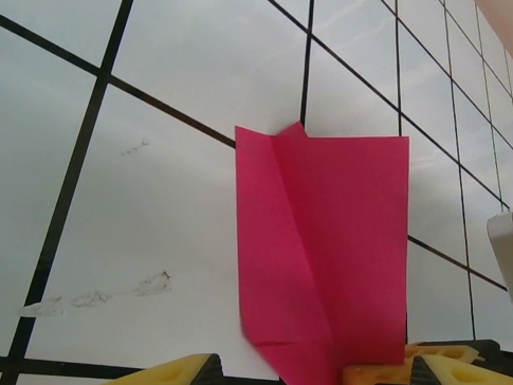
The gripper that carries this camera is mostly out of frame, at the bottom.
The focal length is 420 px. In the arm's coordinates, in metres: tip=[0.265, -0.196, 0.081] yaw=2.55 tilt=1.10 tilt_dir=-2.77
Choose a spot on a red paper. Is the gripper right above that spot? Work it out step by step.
Red paper: pixel (324, 200)
Going straight down, the gripper lands at: (154, 375)
Error right in the picture: about 0.064 m
Error up in the picture: about 0.078 m
Picture right, in the arm's axes = (cos(yaw), sin(yaw)) = (cos(2.55), sin(2.55)) = (-0.830, 0.558)
Picture up, in the arm's axes = (-sin(yaw), cos(yaw)) = (-0.558, -0.830)
Move = error right * picture right + error up * picture up = 0.064 * (-0.830, 0.558) + 0.078 * (-0.558, -0.830) = (-0.097, -0.029) m
New position = tip + move = (0.265, -0.196) + (-0.097, -0.029) = (0.168, -0.225) m
Length of the move = sqrt((-0.097)^2 + (-0.029)^2) = 0.101 m
Lined up (within 0.02 m)? 0.101 >= 0.02, so no
